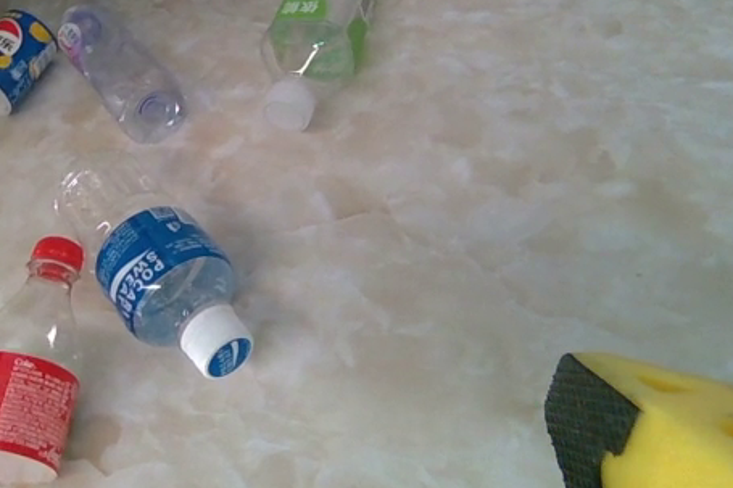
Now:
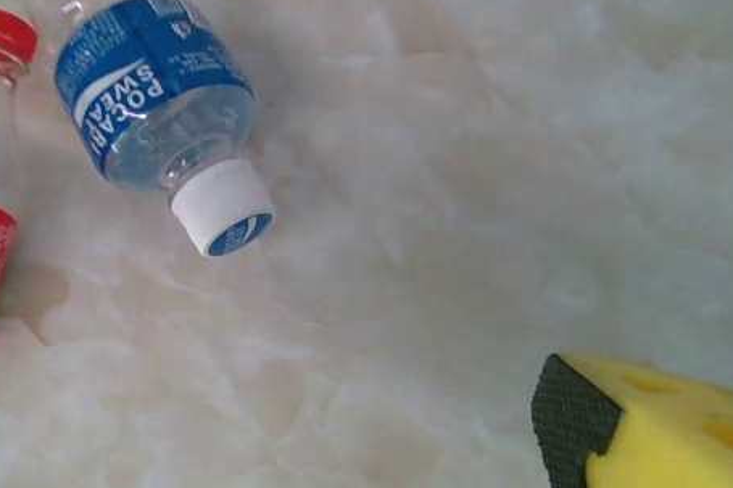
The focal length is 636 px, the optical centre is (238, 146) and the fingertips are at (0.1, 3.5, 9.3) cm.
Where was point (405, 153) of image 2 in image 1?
[347, 287]
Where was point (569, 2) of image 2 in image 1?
[447, 162]
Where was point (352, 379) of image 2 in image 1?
[328, 457]
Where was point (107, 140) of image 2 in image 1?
[132, 306]
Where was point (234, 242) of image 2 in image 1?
[226, 364]
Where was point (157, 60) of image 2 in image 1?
[158, 247]
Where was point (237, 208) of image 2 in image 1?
[222, 336]
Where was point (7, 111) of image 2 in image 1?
[66, 307]
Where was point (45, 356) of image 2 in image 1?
[106, 484]
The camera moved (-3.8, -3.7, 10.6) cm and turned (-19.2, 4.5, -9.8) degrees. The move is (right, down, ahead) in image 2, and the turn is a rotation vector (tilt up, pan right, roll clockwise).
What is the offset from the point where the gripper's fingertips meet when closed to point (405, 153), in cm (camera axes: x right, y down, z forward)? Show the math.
Same point in image 1: (347, 287)
Lens distortion: small
Corrected for the turn = (347, 287) rotated by (19.2, -4.5, 9.8) degrees = (287, 84)
Shift in x = 287 − 405 = -118 px
Pixels from centre = 287 − 238 = 49 px
Depth = (focal length × move right − pixels from centre × move ahead) ÷ shift = (636 × (-3.8) − 49 × 10.6) ÷ (-118) = (-2416.8 − 519.4) ÷ (-118) = -2936.2 ÷ (-118) = 24.9 cm
Right of the camera = (x − centre x) × depth ÷ focal length = (405 − 238) × 24.9 ÷ 636 = 6.5 cm
Down from the camera = (y − centre y) × depth ÷ focal length = (153 − 146) × 24.9 ÷ 636 = 0.3 cm
From the fingertips = (right, down, depth) − fingertips = (6.5, 0.3, 24.9) − (0.1, 3.5, 9.3) = (6.4, -3.2, 15.6) cm
Between the fingers? no
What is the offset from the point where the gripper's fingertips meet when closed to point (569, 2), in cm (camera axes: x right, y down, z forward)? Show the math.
Same point in image 1: (447, 162)
Lens distortion: small
Corrected for the turn = (447, 162) rotated by (19.2, -4.5, 9.8) degrees = (413, -22)
Shift in x = 413 − 569 = -156 px
Pixels from centre = 413 − 238 = 175 px
Depth = (focal length × move right − pixels from centre × move ahead) ÷ shift = (636 × (-3.8) − 175 × 10.6) ÷ (-156) = (-2416.8 − 1855) ÷ (-156) = -4271.8 ÷ (-156) = 27.4 cm
Right of the camera ≈ 14.4 cm
Down from the camera ≈ -6.3 cm
From the fingertips = (right, down, depth) − fingertips = (14.4, -6.3, 27.4) − (0.1, 3.5, 9.3) = (14.3, -9.8, 18.1) cm
Between the fingers? no
